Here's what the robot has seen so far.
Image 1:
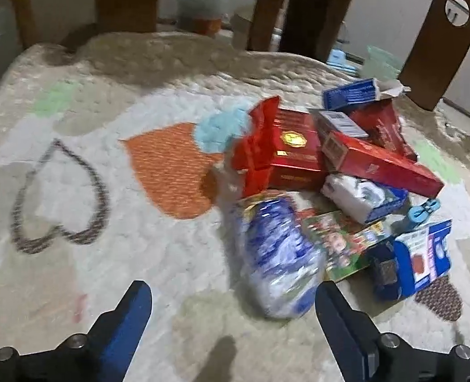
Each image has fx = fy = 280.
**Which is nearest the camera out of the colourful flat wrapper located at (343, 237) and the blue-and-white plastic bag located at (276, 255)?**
The blue-and-white plastic bag.

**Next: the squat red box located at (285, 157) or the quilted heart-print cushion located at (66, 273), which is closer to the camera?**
The quilted heart-print cushion.

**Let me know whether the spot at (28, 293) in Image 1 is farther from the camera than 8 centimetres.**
Yes.

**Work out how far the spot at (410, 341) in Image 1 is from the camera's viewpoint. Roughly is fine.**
Roughly 17 centimetres.

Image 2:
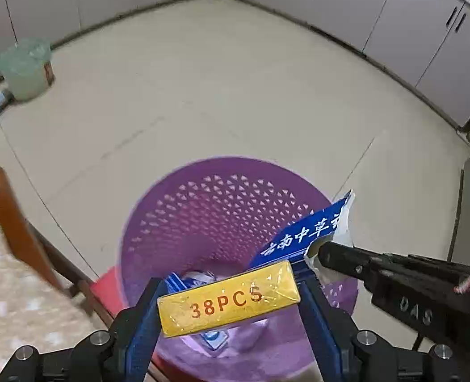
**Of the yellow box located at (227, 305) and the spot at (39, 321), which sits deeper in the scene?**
The spot at (39, 321).

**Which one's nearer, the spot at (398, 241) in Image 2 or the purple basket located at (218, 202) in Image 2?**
The purple basket located at (218, 202) in Image 2.

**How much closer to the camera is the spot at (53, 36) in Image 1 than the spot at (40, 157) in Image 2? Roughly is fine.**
43 centimetres.

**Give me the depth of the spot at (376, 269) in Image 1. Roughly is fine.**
Roughly 19 centimetres.

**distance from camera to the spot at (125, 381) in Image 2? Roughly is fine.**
Roughly 6 centimetres.

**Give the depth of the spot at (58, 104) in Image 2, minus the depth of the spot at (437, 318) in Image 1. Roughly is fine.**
70 centimetres.

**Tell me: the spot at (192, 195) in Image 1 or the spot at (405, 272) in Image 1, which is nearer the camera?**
The spot at (405, 272) in Image 1.

